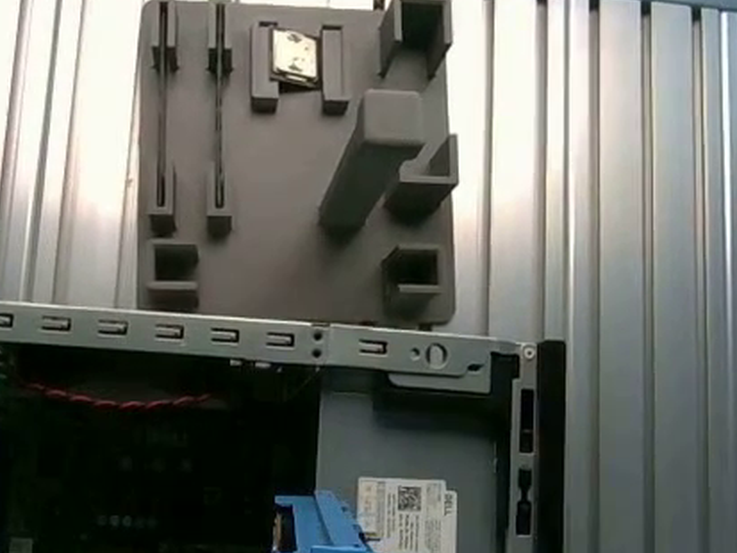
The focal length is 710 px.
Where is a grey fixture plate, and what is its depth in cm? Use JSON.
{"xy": [297, 143], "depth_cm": 46.8}
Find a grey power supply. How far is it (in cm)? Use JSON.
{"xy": [413, 536], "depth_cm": 29.5}
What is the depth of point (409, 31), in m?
0.470
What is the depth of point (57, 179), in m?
0.459
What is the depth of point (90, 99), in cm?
46.8
